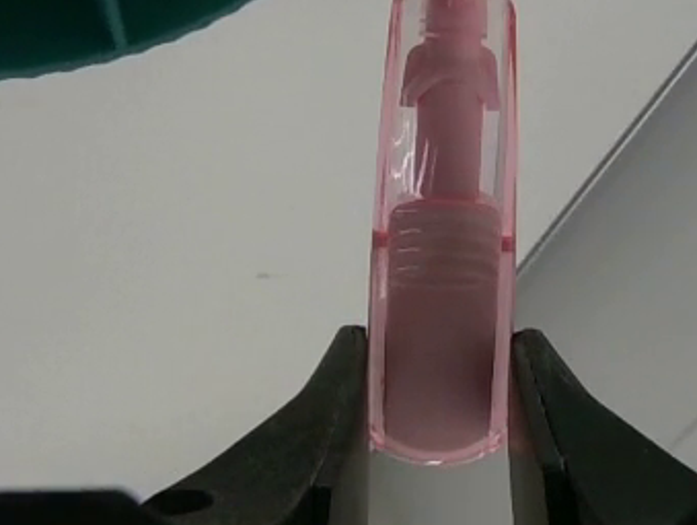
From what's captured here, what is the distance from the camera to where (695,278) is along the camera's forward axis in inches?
20.38

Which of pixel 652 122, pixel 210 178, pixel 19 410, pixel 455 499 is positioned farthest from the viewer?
pixel 455 499

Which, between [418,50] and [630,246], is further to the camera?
[630,246]

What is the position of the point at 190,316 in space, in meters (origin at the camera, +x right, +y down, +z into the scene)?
(-0.071, 0.024, 0.381)

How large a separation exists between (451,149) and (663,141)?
0.433 metres

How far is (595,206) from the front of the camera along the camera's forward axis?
21.85 inches

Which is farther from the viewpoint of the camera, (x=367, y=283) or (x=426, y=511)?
(x=426, y=511)

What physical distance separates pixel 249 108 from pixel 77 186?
0.211 ft

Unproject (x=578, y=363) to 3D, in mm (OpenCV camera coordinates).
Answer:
(173, 76, 595)

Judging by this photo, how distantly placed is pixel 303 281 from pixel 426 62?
0.928 ft

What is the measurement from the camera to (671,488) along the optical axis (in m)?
0.071

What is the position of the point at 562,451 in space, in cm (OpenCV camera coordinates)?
(2.3, 2.0, 8.4)

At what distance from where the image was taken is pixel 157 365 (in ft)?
1.310

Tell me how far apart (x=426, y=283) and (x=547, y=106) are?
29.7cm

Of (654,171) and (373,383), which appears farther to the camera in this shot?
(654,171)

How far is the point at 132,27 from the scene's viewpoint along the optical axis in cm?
13.5

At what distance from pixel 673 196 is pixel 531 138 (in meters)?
0.159

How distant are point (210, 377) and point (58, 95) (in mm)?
212

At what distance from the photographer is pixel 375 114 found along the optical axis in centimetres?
33.7

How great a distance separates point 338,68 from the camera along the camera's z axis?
1.001 ft

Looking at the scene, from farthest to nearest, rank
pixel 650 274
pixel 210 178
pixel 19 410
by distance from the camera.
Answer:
pixel 650 274
pixel 19 410
pixel 210 178

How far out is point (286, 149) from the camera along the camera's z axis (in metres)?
0.325

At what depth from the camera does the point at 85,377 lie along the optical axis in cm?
37.7
